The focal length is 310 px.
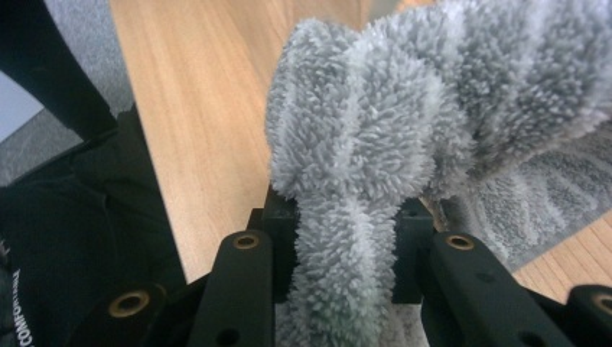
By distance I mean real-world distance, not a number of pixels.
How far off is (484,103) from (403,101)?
0.064 feet

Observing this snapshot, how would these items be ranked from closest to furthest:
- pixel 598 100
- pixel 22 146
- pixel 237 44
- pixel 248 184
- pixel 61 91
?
pixel 598 100 → pixel 248 184 → pixel 237 44 → pixel 61 91 → pixel 22 146

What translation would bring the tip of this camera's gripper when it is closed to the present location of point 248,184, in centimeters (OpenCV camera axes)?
(-4.2, 0.0, 7.2)

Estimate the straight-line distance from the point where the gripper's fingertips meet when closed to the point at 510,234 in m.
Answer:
0.083

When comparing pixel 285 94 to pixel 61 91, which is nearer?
pixel 285 94

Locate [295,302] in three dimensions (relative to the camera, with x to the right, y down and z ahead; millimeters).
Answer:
(-2, 31, 76)

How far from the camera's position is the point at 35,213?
0.785 feet

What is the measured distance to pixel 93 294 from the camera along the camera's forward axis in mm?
216

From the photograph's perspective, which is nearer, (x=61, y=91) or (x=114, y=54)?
(x=61, y=91)

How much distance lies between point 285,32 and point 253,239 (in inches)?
7.40

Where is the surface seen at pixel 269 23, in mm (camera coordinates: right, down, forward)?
(-26, -108, 227)

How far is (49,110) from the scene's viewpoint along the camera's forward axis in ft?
1.300

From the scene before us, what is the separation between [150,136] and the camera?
20.2cm

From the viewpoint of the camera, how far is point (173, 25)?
235 mm

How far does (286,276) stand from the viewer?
0.079 m

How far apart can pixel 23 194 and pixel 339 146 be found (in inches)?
11.60

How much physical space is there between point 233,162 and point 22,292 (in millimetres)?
163

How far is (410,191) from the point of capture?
0.268 feet

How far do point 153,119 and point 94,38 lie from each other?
1.163 metres

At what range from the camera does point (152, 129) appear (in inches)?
8.03

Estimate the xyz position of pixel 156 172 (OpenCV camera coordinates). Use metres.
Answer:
(-0.092, 0.000, 0.193)

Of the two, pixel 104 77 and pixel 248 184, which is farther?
pixel 104 77

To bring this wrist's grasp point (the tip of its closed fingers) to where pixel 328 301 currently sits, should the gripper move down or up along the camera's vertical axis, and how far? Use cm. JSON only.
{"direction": "down", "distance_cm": 2.3}

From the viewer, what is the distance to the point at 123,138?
300mm

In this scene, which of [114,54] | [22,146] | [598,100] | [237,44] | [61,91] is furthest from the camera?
[114,54]

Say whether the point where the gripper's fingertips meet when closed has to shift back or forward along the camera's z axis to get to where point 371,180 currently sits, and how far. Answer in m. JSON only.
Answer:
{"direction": "back", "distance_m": 0.034}

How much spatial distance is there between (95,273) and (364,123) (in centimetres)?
23.7
